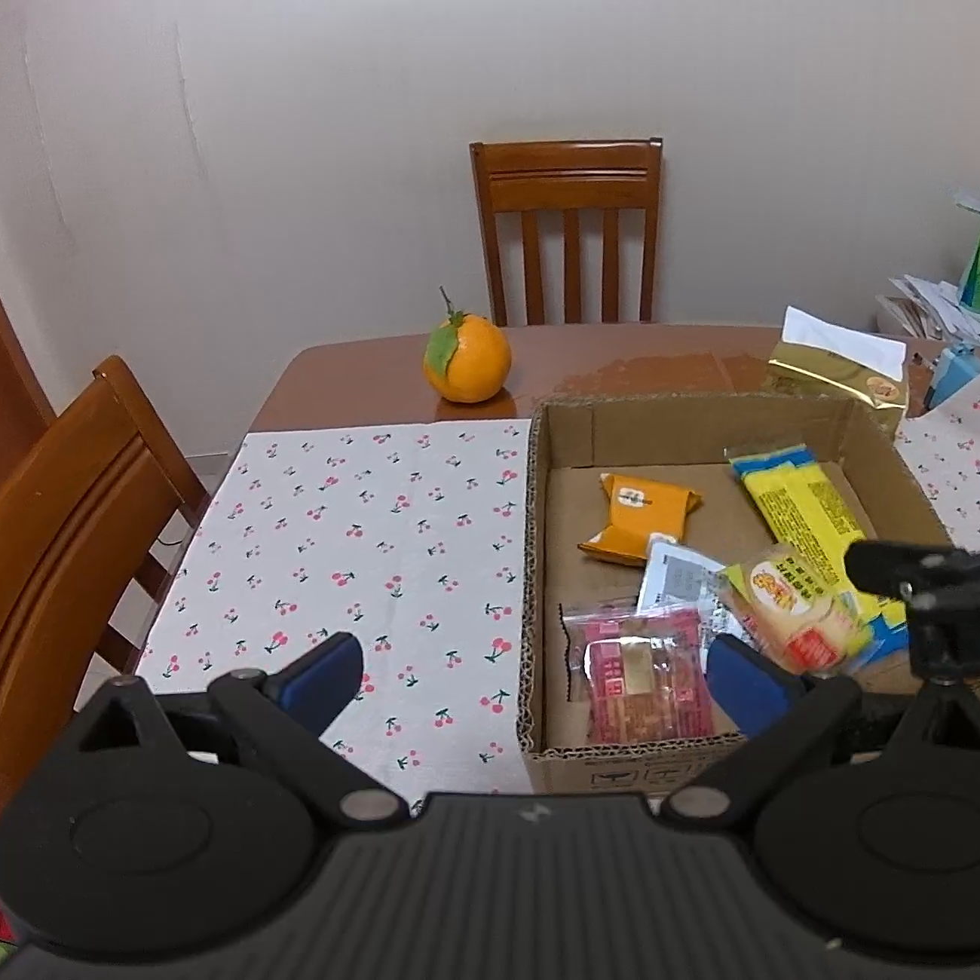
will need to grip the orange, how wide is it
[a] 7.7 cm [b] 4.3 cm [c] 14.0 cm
a
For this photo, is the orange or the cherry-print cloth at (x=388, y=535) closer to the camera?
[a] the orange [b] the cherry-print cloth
b
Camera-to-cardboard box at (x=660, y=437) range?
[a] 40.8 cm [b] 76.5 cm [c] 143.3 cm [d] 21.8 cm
a
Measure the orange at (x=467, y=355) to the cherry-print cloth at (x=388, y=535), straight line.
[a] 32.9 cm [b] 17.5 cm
b
